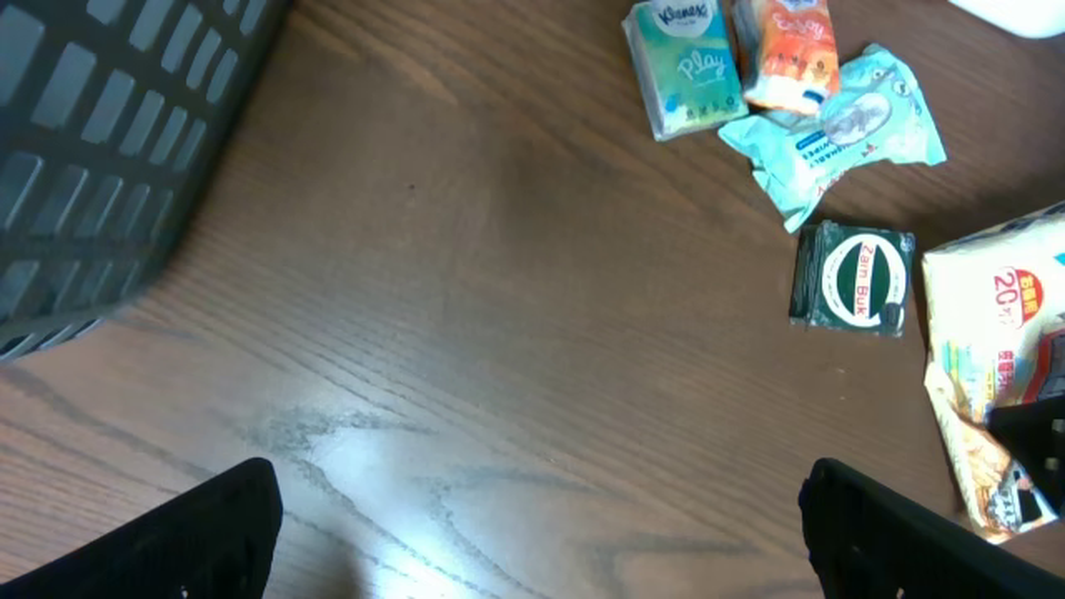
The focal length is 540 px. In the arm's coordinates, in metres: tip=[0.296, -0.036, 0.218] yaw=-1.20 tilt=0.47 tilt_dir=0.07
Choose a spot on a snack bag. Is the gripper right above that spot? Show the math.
Snack bag: at (786, 34)
Going straight down, the gripper lands at: (478, 352)
Gap right in the image ~ 0.161 m
Gap up in the image ~ 0.176 m
Image right, in the arm's axes = (cos(yaw), sin(yaw)) = (cos(-1.20), sin(-1.20)) = (0.362, -0.932)
Image up, in the arm's axes = (-sin(yaw), cos(yaw)) = (0.932, 0.362)
Move = gap right * image right + gap up * image up = 0.161 * (0.362, -0.932) + 0.176 * (0.932, 0.362) = (0.222, -0.086) m
Goal = tip + move = (0.296, -0.036) + (0.222, -0.086) = (0.518, -0.122) m
Length of the move = sqrt(0.222**2 + (-0.086)**2) = 0.238 m
Lined up (within 0.02 m)? 0.238 >= 0.02, so no
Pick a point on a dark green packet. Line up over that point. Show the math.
Dark green packet: at (856, 258)
Going straight down, the gripper lands at: (478, 352)
Gap right in the image ~ 0.223 m
Gap up in the image ~ 0.058 m
Image right, in the arm's axes = (cos(yaw), sin(yaw)) = (cos(-1.20), sin(-1.20)) = (0.362, -0.932)
Image up, in the arm's axes = (-sin(yaw), cos(yaw)) = (0.932, 0.362)
Move = gap right * image right + gap up * image up = 0.223 * (0.362, -0.932) + 0.058 * (0.932, 0.362) = (0.135, -0.187) m
Goal = tip + move = (0.296, -0.036) + (0.135, -0.187) = (0.431, -0.223) m
Length of the move = sqrt(0.135**2 + (-0.187)**2) = 0.231 m
Lined up to begin with (within 0.02 m)? 0.231 >= 0.02, so no
